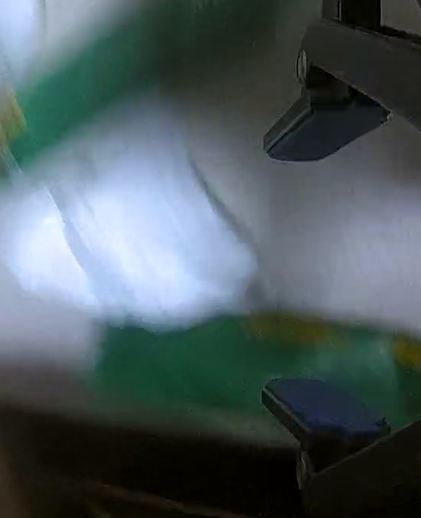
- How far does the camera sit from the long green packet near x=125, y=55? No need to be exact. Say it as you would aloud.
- Twenty-two centimetres.
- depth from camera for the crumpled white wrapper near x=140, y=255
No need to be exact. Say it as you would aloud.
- Twenty-three centimetres.
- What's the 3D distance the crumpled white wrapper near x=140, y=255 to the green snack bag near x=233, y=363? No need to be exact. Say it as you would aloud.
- Six centimetres.
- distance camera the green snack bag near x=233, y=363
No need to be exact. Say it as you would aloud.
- Twenty-three centimetres.
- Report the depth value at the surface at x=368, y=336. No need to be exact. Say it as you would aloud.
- Twenty-two centimetres.
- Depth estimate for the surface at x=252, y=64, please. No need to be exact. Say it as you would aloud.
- Twenty-two centimetres.
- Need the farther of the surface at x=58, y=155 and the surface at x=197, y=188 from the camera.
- The surface at x=58, y=155.
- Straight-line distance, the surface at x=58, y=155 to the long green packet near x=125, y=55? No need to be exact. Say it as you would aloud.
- Seven centimetres.
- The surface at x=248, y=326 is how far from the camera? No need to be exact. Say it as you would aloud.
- Twenty-four centimetres.
